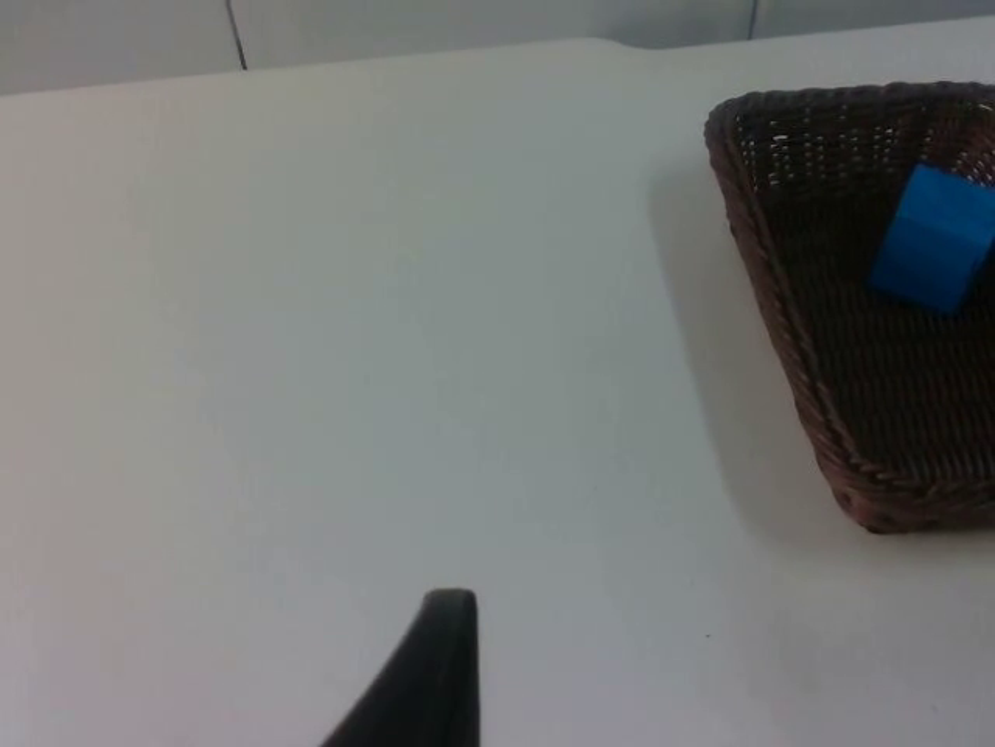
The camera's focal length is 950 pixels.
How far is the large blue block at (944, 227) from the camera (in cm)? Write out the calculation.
Real span: about 7.0 cm
Edges: (914, 302), (964, 178)
Span in the image = sqrt((964 - 914)^2 + (302 - 178)^2) = 134 px
Depth = focal length * real span / span in the image = 950 * 7.0 / 134 = 49.6 cm
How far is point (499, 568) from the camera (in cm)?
44.7
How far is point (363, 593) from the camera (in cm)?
44.0
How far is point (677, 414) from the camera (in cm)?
50.4
